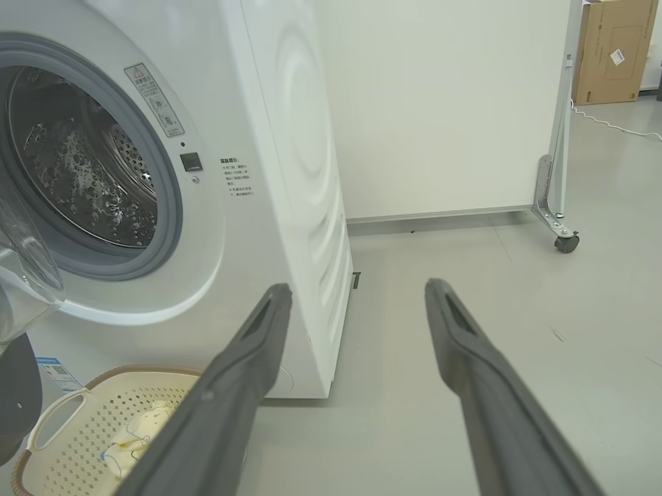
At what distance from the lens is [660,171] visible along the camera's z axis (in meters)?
1.23

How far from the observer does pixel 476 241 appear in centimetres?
102.4

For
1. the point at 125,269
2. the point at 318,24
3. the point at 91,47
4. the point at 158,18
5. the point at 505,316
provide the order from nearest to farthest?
1. the point at 158,18
2. the point at 91,47
3. the point at 125,269
4. the point at 505,316
5. the point at 318,24

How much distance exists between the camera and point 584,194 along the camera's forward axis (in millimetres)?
1167

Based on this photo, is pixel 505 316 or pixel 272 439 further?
pixel 505 316

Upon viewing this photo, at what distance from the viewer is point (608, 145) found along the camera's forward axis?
1.55 meters

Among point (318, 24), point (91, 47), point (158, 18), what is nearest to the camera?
point (158, 18)

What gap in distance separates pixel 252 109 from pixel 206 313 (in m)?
0.32

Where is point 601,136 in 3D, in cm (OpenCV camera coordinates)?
(142.1, -58.6, 167.0)

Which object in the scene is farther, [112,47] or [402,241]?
[402,241]

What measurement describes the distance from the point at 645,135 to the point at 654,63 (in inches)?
49.87

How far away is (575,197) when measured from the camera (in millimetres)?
1159

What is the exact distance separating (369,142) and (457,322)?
0.96m

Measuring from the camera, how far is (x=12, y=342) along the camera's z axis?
0.39m

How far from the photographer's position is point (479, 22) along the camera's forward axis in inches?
31.68

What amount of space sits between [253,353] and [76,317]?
65.9cm

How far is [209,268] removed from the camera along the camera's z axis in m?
0.51

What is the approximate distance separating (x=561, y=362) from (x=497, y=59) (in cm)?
73.8

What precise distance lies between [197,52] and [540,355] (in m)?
0.73

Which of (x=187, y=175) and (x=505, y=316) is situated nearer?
(x=187, y=175)

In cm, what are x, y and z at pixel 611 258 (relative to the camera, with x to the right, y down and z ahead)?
(74.0, 2.9, 84.1)

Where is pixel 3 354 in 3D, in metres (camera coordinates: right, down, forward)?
(-0.341, 0.111, 0.373)

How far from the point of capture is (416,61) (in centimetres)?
87.2
